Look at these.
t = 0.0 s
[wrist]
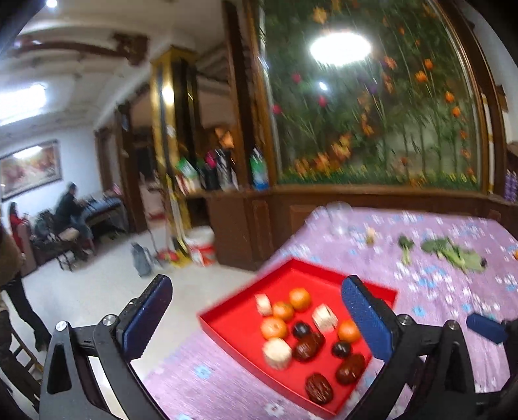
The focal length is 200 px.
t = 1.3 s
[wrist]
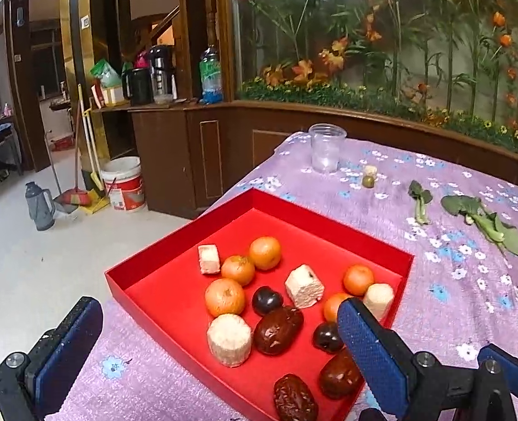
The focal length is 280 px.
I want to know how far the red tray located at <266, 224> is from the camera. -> about 1.2 ft
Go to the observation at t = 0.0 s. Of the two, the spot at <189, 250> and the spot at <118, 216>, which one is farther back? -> the spot at <118, 216>
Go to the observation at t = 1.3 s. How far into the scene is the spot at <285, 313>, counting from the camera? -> about 0.7 ft
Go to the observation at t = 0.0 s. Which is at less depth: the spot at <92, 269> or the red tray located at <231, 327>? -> the red tray located at <231, 327>
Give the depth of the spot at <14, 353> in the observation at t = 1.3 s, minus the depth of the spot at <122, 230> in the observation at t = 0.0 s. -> -10.7 ft
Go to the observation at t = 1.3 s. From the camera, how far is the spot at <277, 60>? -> about 4.4 ft
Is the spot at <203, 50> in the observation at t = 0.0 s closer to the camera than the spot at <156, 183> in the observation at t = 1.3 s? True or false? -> false
